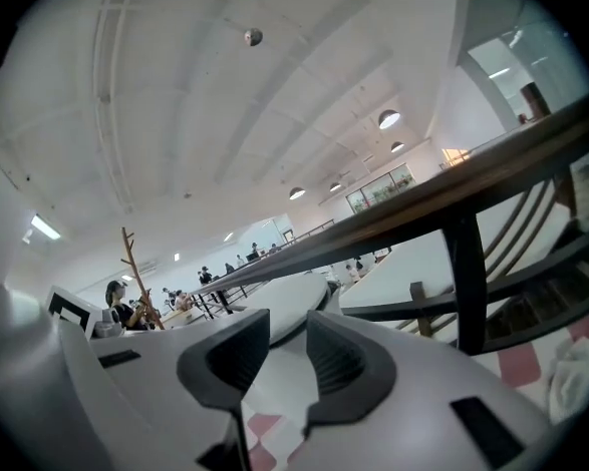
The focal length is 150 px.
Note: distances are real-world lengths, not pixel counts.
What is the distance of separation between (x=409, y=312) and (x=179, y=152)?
3.89 meters

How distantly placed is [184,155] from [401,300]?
453.0cm

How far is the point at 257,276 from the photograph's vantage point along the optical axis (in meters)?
0.57

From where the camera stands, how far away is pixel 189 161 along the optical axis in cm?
281.1

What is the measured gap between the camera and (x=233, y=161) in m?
3.66

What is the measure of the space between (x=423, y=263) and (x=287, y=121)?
12.849 ft

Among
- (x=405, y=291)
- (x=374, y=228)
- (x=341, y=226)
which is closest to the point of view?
(x=374, y=228)

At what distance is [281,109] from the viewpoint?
9.174ft

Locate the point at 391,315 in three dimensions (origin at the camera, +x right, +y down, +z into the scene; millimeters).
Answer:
(225, 181, 292)

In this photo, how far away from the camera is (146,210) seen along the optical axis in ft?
9.71

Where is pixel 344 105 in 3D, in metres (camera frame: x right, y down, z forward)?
(1.319, -3.348, 3.143)

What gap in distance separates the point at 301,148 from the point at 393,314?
5.07 meters

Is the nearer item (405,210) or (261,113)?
(405,210)

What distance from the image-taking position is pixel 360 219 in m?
0.27

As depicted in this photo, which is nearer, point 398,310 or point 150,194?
point 398,310

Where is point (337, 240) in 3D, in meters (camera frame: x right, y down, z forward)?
(0.089, 0.009, 0.308)

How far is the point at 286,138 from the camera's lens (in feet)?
12.46

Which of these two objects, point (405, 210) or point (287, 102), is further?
point (287, 102)

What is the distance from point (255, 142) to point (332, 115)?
2190mm

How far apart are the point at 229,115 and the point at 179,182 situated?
208.5 cm

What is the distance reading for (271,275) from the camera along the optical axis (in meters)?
0.51

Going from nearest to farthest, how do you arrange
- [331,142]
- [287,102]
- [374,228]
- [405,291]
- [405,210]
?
[405,210] < [374,228] < [405,291] < [287,102] < [331,142]

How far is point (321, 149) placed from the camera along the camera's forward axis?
15.973 ft
